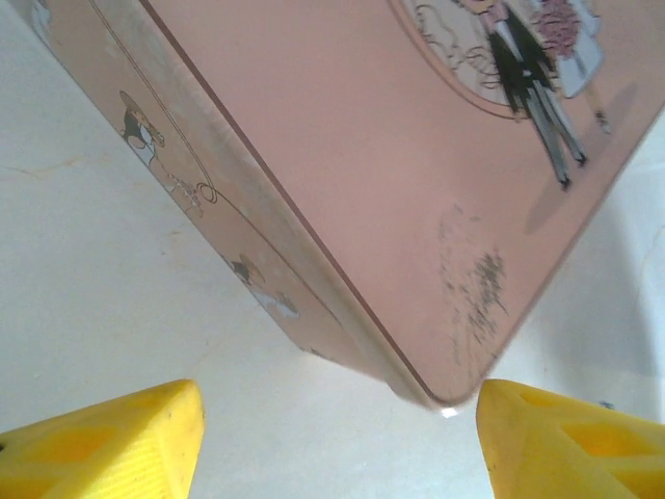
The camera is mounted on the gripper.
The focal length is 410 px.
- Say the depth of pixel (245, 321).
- Roughly 6.8 in
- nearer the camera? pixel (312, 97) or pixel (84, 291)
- Pixel (312, 97)
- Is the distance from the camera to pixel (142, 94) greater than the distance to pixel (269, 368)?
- No
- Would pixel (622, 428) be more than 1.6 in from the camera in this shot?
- Yes
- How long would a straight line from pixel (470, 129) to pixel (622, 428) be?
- Roughly 3.5 in
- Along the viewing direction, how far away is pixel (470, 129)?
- Roughly 4.9 in
